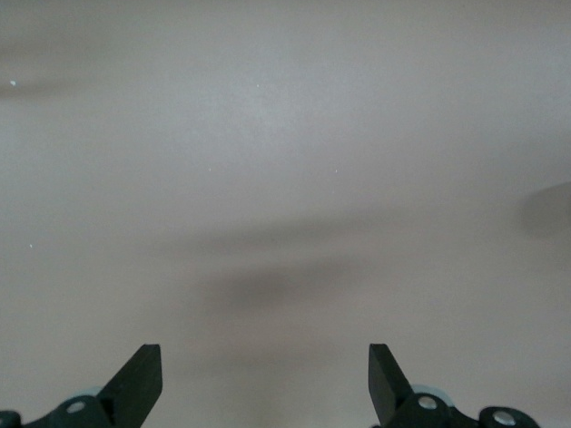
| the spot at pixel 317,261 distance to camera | 22.6 in |
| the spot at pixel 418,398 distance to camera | 4.2 in |
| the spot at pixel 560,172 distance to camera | 22.0 in |
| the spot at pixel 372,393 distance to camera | 5.6 in |
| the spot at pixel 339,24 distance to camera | 20.0 in |
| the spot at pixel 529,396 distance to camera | 25.1 in |
